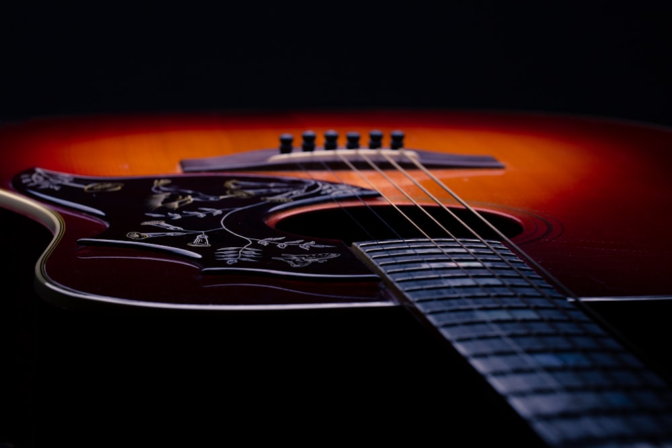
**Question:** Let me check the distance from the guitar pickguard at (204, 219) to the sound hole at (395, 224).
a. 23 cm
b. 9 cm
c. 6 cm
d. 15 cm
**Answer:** b

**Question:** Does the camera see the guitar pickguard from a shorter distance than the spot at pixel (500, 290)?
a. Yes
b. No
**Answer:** b

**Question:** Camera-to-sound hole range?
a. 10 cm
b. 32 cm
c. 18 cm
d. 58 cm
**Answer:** d

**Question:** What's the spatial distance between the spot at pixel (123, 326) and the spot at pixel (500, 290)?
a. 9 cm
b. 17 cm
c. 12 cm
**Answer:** c

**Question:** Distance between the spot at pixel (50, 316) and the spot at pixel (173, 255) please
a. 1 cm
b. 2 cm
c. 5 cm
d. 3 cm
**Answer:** c

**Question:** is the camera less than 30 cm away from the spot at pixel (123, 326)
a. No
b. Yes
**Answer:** a

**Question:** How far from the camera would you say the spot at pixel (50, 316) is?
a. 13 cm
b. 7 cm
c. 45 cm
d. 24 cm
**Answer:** c

